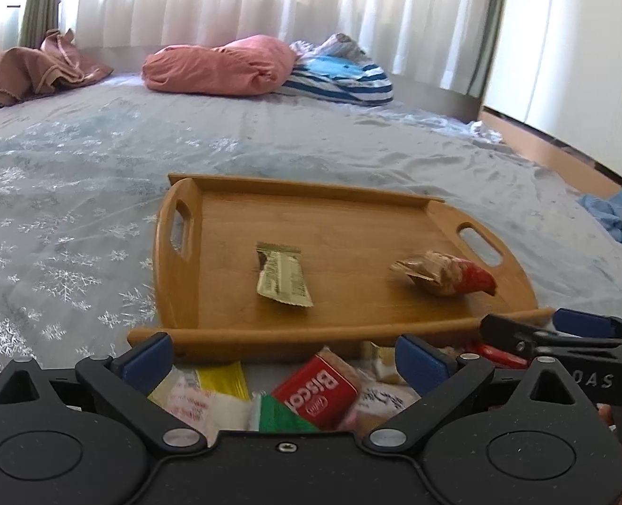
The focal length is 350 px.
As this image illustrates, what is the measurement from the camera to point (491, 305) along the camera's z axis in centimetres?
31.3

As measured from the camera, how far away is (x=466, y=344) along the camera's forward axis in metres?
0.257

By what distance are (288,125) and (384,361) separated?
0.691 metres

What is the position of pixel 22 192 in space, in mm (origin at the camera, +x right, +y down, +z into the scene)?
(-341, -72, 311)

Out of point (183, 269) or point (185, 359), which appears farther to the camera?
point (183, 269)

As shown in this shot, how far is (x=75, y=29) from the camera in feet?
3.773

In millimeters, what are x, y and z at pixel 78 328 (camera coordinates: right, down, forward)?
(-154, 51, 194)

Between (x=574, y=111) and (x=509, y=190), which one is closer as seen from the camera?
(x=509, y=190)

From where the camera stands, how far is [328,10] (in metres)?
1.389

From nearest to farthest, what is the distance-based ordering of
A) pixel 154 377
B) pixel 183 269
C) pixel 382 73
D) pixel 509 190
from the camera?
1. pixel 154 377
2. pixel 183 269
3. pixel 509 190
4. pixel 382 73

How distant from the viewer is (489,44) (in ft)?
4.798

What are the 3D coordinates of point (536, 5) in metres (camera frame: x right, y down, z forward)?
(1.018, -1.070, 1.011)

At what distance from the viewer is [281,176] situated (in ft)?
1.468

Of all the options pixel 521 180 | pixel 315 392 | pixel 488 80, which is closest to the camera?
pixel 315 392

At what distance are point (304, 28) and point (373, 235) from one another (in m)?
1.474

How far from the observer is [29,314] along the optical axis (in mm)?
186

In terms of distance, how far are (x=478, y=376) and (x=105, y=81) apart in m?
1.503

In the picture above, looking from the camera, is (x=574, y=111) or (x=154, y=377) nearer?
(x=154, y=377)

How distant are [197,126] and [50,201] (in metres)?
0.406

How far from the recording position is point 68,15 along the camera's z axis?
1094 mm

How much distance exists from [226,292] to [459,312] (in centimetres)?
20.1

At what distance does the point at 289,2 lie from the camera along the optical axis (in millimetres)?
1337

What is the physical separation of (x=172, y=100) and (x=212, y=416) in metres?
0.934
